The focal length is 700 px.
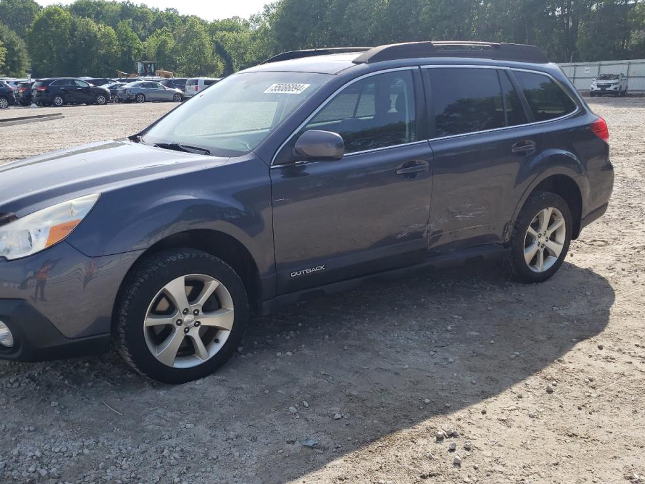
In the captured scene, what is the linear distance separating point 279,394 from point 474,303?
6.98ft

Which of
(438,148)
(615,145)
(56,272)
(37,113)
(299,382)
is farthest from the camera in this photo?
(37,113)

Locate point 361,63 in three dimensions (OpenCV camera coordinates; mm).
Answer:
(262, -1204, 4789)

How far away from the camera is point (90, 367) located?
4.19m

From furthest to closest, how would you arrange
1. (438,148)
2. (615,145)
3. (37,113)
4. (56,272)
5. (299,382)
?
1. (37,113)
2. (615,145)
3. (438,148)
4. (299,382)
5. (56,272)

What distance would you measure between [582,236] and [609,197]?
1.37 m

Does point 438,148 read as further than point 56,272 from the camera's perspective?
Yes

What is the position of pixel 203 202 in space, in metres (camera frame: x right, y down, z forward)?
(-0.66, -0.22, 3.89)

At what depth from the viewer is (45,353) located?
3532mm

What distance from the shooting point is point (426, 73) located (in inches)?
199

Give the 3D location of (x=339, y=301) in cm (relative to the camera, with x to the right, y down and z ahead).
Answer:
(13, 47, 547)

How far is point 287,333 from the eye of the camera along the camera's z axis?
483 cm

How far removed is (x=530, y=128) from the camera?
5.60m

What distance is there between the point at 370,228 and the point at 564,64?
56.1 m

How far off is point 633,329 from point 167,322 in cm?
325

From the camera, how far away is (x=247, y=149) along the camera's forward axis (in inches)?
168

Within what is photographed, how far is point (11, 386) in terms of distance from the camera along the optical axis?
12.8 ft

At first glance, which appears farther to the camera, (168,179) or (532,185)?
(532,185)

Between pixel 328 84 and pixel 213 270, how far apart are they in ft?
4.88

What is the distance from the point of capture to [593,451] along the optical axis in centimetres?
344

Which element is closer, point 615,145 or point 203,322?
point 203,322

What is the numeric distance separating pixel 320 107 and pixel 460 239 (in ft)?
5.02

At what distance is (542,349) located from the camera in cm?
467
